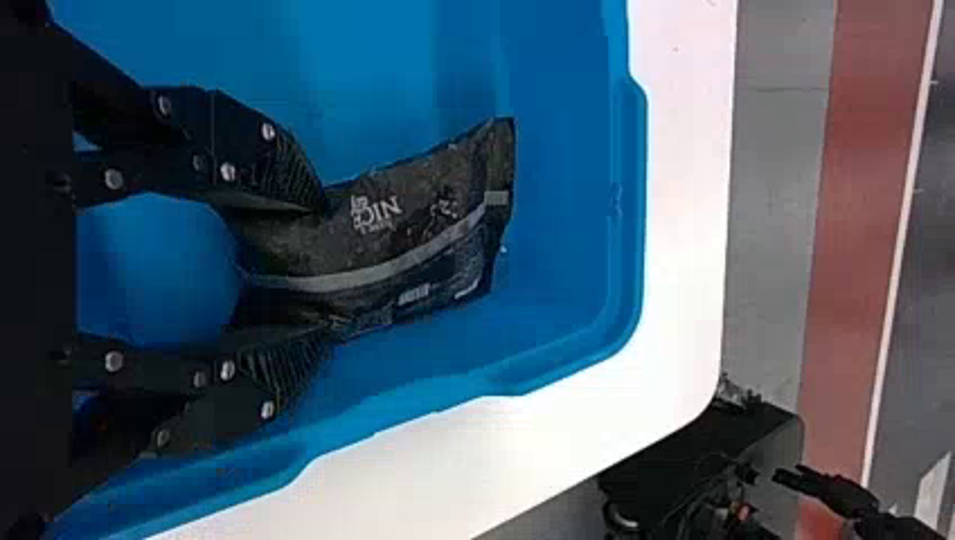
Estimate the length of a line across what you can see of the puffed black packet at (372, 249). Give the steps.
Physical span ≈ 13.4 cm
Edge pixels: (241, 298), (511, 199)
Span in the image = sqrt((511 - 241)^2 + (298 - 199)^2) = 288 px
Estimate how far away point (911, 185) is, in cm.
247.2
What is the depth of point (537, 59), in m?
0.235
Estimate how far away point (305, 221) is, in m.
0.189
